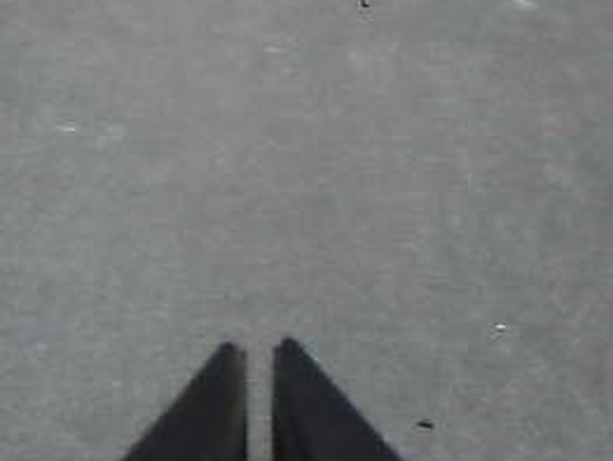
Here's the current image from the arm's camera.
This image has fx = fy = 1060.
The spot at pixel <209, 71> sits 411mm from the camera.
The estimated depth of the spot at pixel <150, 223> from the camera is 334mm.
The camera is separated from the spot at pixel <12, 150> by 355mm.
Measured point to point, the spot at pixel <12, 150> and the spot at pixel <150, 223> are 60mm apart.
The z-distance from the camera to the spot at pixel <146, 293> is 309mm.
The camera is separated from the spot at pixel <52, 57> by 405mm.
